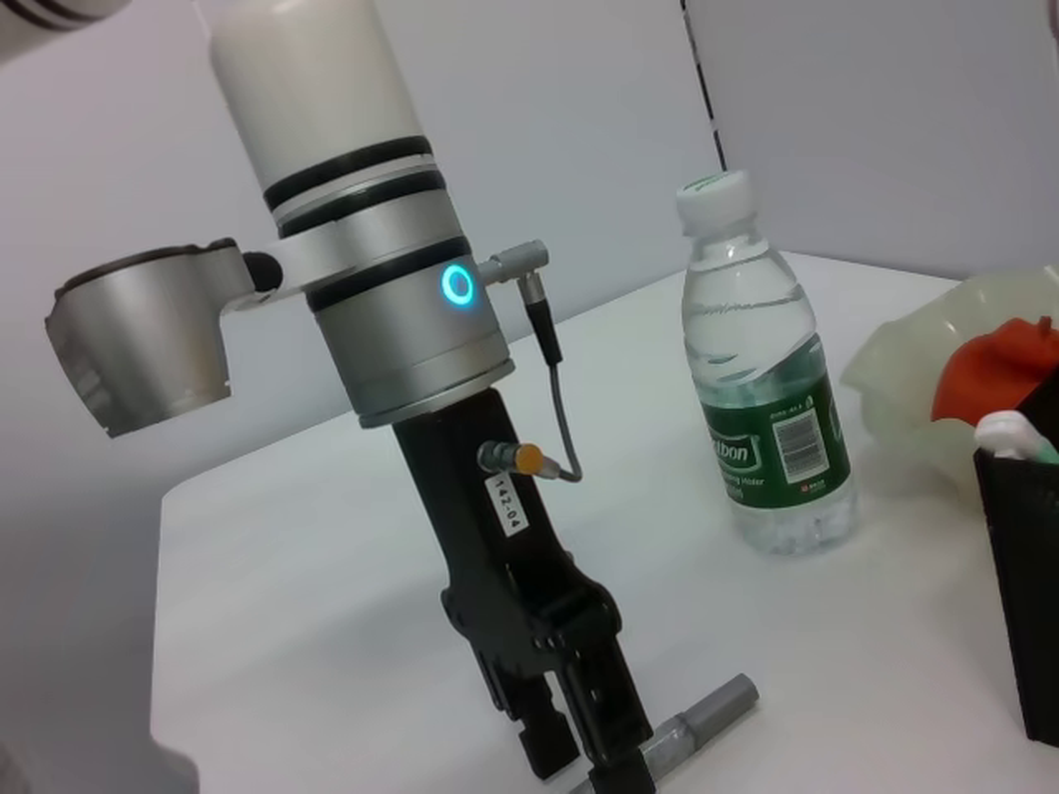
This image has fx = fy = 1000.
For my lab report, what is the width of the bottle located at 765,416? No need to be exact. 59 millimetres, roughly.
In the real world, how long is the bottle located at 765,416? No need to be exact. It's about 180 millimetres long.
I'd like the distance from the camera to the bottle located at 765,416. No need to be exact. Its depth is about 447 millimetres.
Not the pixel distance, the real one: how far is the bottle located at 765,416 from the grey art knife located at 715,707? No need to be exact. Roughly 132 millimetres in a straight line.
